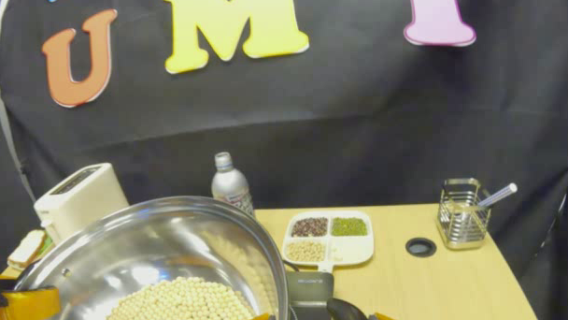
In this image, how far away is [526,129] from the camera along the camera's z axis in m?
0.560

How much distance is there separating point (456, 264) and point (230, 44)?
725 mm

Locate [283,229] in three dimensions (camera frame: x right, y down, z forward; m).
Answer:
(-0.002, 0.157, 0.583)

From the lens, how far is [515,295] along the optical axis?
28.4 cm

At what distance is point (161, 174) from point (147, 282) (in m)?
0.633

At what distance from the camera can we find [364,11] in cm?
59.8

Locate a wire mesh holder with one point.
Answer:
(461, 212)

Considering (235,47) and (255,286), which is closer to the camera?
(255,286)

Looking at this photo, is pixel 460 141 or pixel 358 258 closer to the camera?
pixel 358 258

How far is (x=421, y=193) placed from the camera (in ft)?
2.309

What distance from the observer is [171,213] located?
25.1 cm

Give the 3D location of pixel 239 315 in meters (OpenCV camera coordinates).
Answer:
(-0.035, 0.125, 0.187)

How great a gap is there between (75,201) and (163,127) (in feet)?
1.097

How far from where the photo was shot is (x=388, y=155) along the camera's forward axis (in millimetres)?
694

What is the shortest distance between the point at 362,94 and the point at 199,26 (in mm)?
463

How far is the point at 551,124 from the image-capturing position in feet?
1.726

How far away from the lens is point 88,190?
0.585m

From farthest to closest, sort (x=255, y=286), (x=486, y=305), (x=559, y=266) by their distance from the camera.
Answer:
(x=559, y=266), (x=486, y=305), (x=255, y=286)
